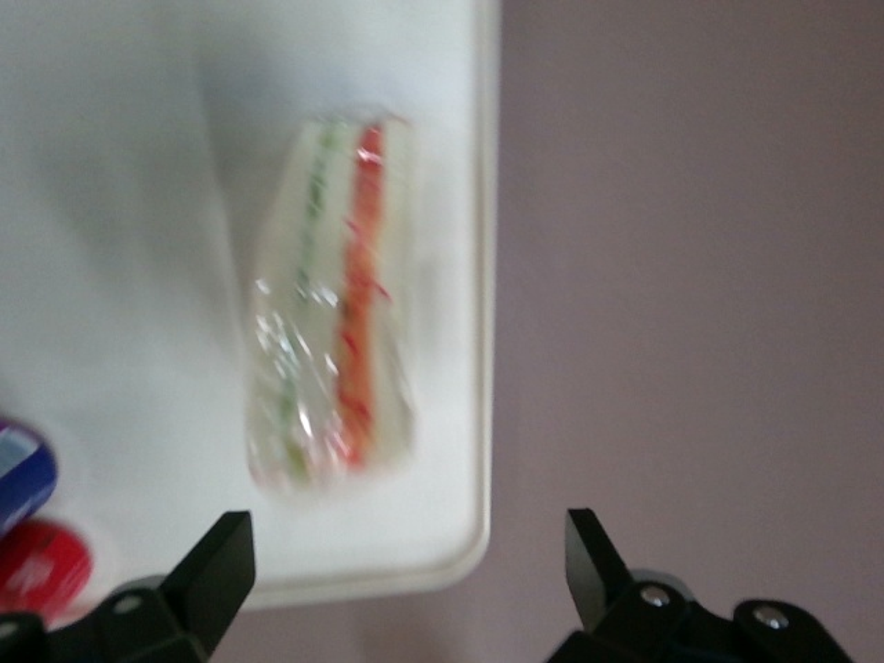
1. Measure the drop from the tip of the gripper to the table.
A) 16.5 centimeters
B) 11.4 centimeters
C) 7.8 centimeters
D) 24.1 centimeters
B) 11.4 centimeters
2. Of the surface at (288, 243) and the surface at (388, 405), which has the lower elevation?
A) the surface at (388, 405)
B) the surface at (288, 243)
B) the surface at (288, 243)
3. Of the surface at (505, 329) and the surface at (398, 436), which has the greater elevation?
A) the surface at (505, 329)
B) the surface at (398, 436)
B) the surface at (398, 436)
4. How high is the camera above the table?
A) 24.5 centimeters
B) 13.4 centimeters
A) 24.5 centimeters
